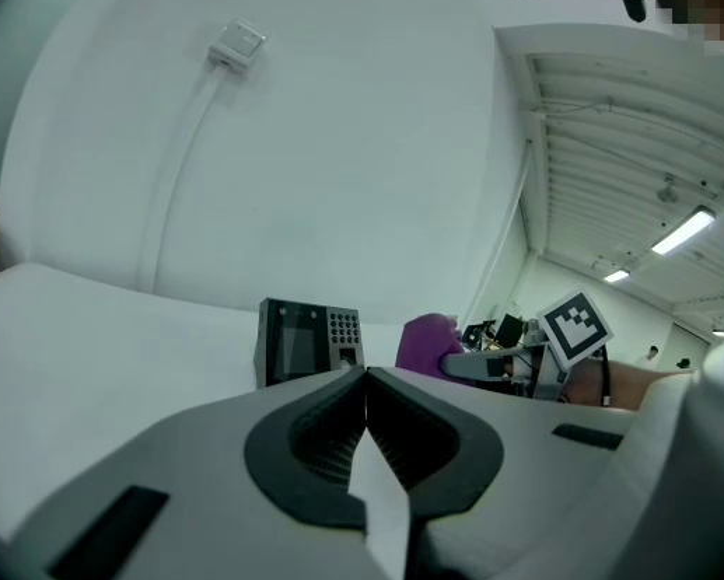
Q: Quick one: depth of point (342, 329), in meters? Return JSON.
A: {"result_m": 0.319}
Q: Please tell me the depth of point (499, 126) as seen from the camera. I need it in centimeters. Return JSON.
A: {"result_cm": 94.3}
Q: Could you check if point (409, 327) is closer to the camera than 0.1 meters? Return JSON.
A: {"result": false}
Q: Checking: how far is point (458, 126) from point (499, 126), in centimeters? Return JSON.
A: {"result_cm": 58.4}
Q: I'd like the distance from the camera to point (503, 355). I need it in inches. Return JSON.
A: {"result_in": 8.1}
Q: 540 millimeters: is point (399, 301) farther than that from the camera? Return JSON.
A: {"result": true}
